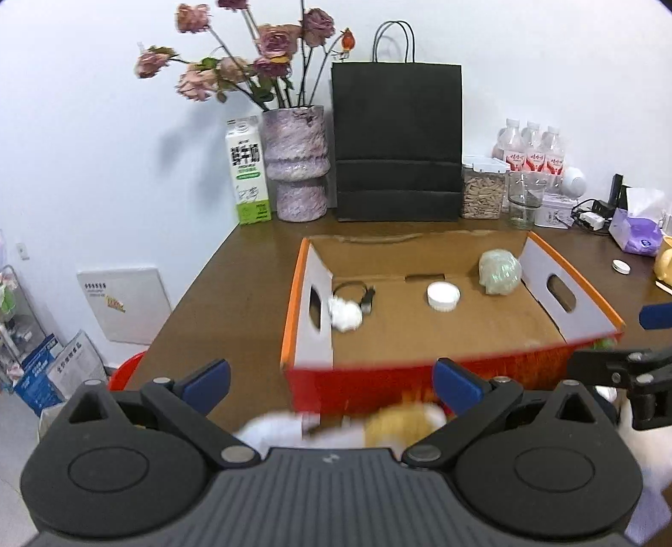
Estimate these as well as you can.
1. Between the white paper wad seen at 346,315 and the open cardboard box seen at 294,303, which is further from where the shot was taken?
The white paper wad.
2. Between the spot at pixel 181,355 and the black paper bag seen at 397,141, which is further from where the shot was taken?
The black paper bag seen at 397,141.
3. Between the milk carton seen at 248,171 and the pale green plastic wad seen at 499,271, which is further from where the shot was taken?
The milk carton.
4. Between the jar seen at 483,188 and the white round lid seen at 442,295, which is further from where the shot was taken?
The jar.
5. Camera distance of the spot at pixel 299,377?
22.1 centimetres.
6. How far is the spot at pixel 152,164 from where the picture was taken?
72.5 centimetres.
